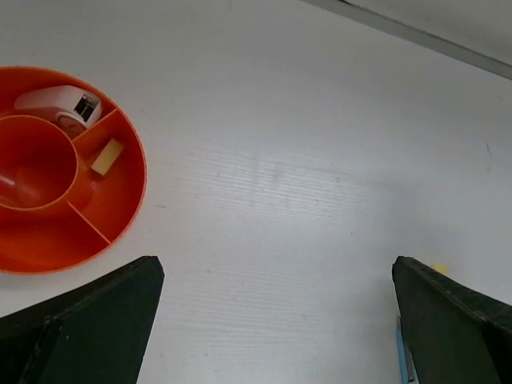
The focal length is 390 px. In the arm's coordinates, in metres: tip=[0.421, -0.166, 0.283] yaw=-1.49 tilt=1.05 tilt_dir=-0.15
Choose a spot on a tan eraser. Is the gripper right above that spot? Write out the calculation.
Tan eraser: pixel (106, 155)
Where the gripper would land: (188, 266)
Gap right in the picture ≈ -0.077 m
Gap up in the picture ≈ 0.092 m
Picture right, in the arm's axes = (cos(yaw), sin(yaw)) = (cos(-1.49), sin(-1.49)) = (0.081, -0.997)
Picture up, in the arm's axes = (-sin(yaw), cos(yaw)) = (0.997, 0.081)
Move = gap right · picture right + gap up · picture up = -0.077 · (0.081, -0.997) + 0.092 · (0.997, 0.081) = (0.085, 0.084) m
Target = tip + move = (0.421, -0.166) + (0.085, 0.084) = (0.506, -0.082) m
Length of the move = √(0.085² + 0.084²) = 0.120 m
Lined up (within 0.02 m)? 0.120 ≥ 0.02, so no
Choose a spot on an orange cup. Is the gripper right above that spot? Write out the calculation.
Orange cup: pixel (32, 241)
Where the gripper would land: (188, 266)
Gap right in the picture ≈ -0.128 m
Gap up in the picture ≈ 0.020 m
Picture right, in the arm's axes = (cos(yaw), sin(yaw)) = (cos(-1.49), sin(-1.49)) = (0.081, -0.997)
Picture up, in the arm's axes = (-sin(yaw), cos(yaw)) = (0.997, 0.081)
Move = gap right · picture right + gap up · picture up = -0.128 · (0.081, -0.997) + 0.020 · (0.997, 0.081) = (0.010, 0.129) m
Target = tip + move = (0.421, -0.166) + (0.010, 0.129) = (0.431, -0.037) m
Length of the move = √(0.010² + 0.129²) = 0.129 m
Lined up (within 0.02 m)? 0.129 ≥ 0.02, so no
